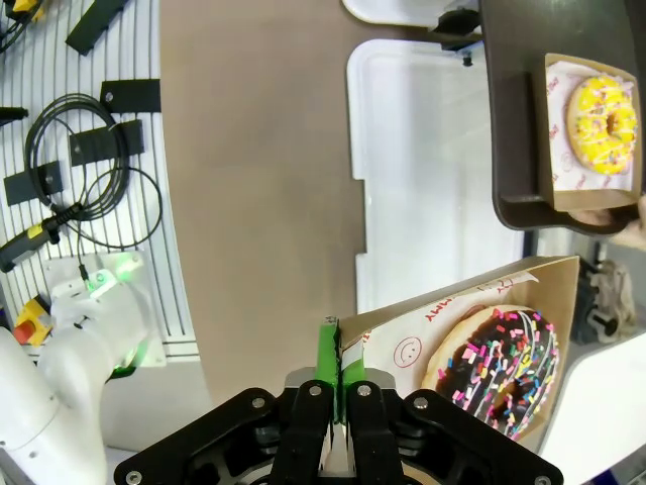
the point at <89, 401> range from camera	0.384 meters
depth order the point at <83, 318> vs the point at <464, 367> - farther	the point at <83, 318>
farther from camera (the point at <620, 398> vs the point at <95, 262>)	the point at <620, 398>
estimated 3D distance, the point at <89, 401> to the point at <554, 422>	0.981 meters
distance camera to the point at <554, 422>	0.721 meters
camera-to-point at <433, 100> distance	0.451 meters
3D dist the point at <95, 262> to the point at <83, 318>	0.156 meters
